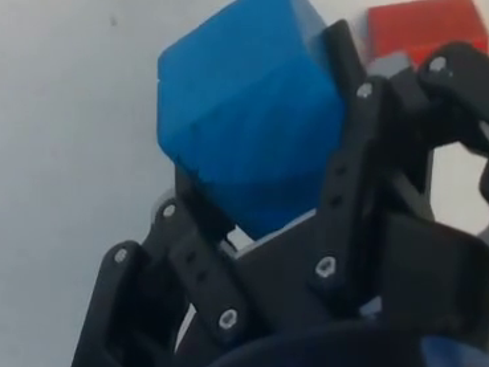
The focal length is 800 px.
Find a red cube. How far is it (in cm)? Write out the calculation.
Pixel: (426, 27)
Opposite edges: (366, 40), (482, 22)
Size in pixels = √((482 − 366)² + (40 − 22)²) = 117 px
True size ≈ 5.4 cm
Distance from the camera = focal length × true size / size in pixels = 800 × 5.4 / 117 = 36.9 cm
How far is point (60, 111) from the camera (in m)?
0.460
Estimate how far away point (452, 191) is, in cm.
47.2
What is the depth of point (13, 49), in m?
0.438
